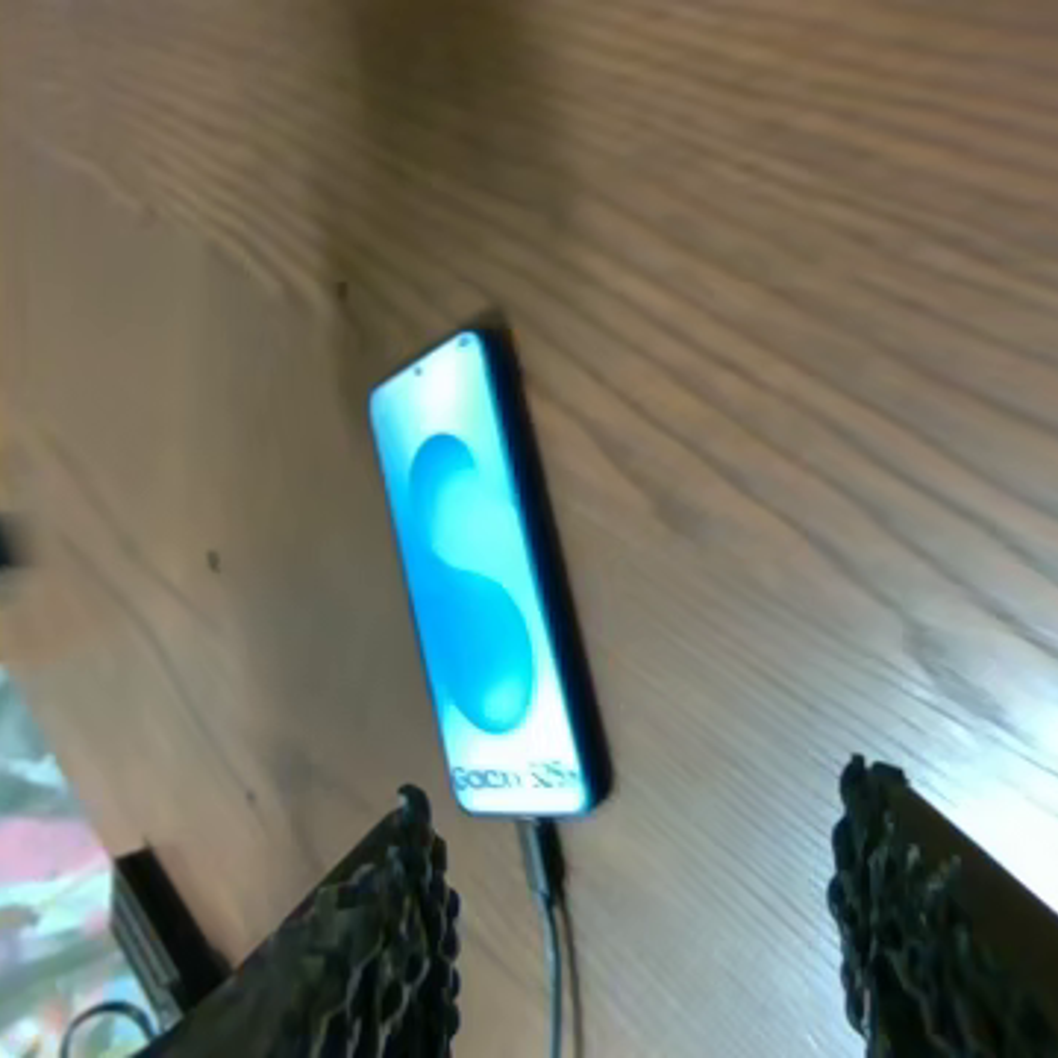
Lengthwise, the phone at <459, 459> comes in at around 15.4 cm.
